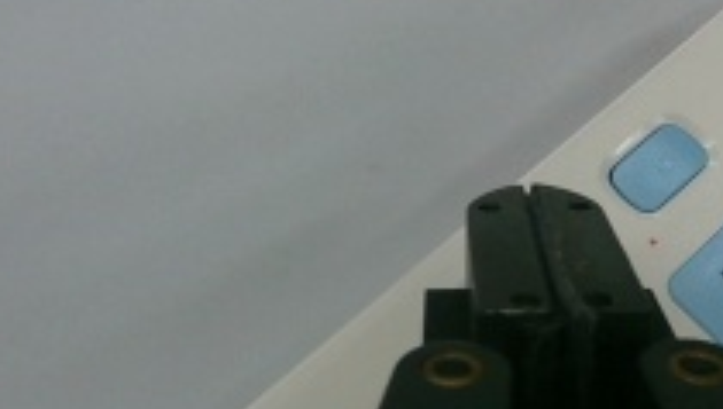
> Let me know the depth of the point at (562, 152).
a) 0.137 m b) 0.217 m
a
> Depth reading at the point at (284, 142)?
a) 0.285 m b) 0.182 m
b
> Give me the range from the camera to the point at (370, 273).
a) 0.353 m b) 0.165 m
b
